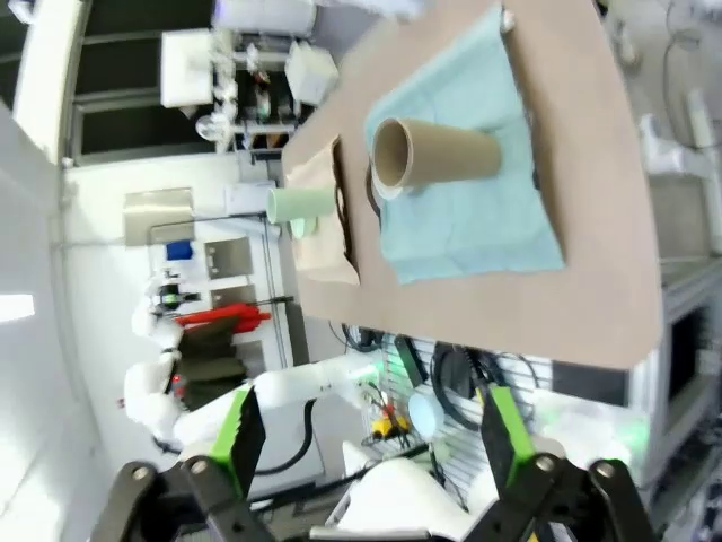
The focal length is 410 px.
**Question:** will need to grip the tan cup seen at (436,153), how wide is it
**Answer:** 7.0 cm

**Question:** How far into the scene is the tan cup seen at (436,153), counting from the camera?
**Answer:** 45.2 cm

